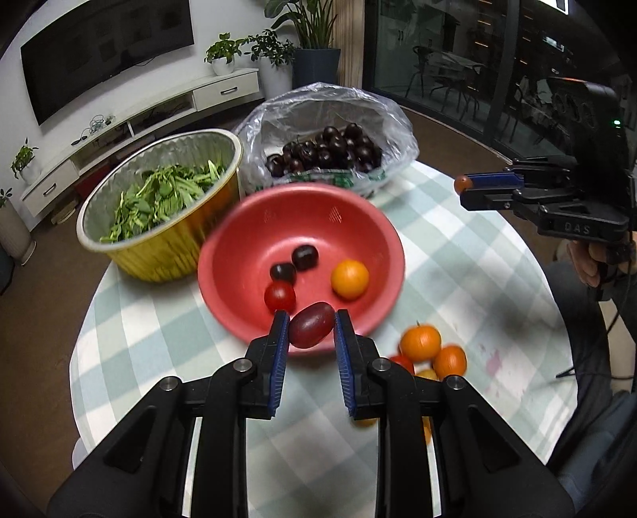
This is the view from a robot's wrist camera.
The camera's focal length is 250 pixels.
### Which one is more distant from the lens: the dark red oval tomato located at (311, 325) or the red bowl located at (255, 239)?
red bowl

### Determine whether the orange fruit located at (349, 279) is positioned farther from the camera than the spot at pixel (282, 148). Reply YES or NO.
NO

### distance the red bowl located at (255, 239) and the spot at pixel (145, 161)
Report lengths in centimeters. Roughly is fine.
25

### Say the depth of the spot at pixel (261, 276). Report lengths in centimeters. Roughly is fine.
27

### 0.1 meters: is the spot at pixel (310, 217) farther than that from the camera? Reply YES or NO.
YES

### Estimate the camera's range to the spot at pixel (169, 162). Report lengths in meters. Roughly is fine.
0.35

